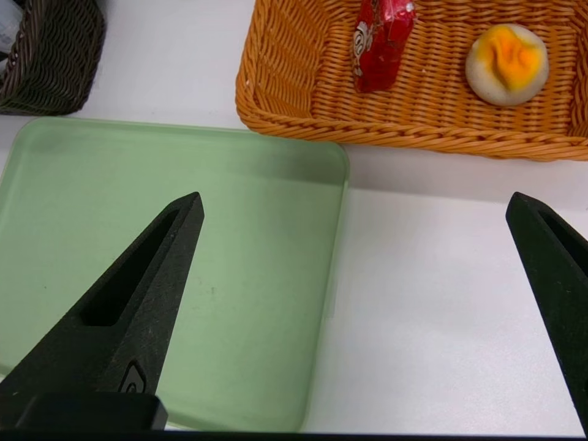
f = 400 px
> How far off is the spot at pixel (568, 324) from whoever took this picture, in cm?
8.3cm
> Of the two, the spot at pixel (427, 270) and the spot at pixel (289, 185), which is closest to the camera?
The spot at pixel (427, 270)
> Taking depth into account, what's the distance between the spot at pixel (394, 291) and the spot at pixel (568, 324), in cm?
24.6cm
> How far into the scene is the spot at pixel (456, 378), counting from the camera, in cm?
29.6cm
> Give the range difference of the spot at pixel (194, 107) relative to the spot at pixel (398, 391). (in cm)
12.2cm
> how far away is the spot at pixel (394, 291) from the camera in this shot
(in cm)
32.5cm
